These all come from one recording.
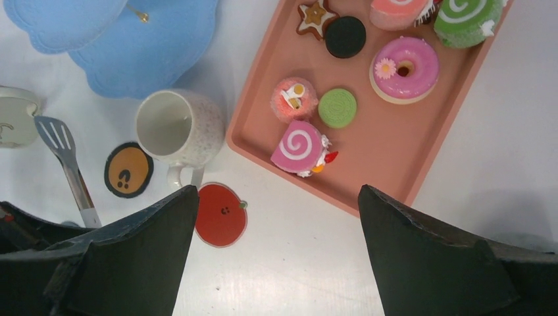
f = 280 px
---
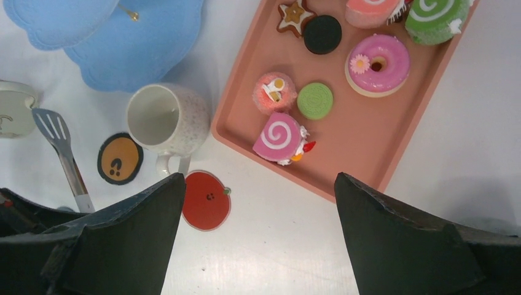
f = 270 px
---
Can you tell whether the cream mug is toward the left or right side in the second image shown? Left.
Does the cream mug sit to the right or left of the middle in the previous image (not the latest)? Left.
